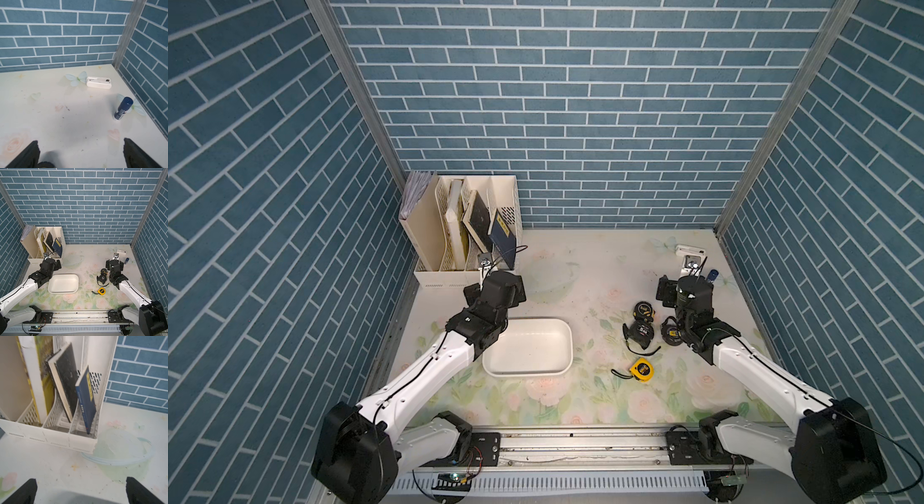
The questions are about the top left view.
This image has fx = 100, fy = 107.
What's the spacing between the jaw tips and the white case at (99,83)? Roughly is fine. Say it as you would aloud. thirteen inches
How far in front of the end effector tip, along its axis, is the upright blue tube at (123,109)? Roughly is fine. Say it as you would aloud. six inches
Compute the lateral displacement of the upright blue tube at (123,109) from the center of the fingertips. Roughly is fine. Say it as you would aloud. right five inches
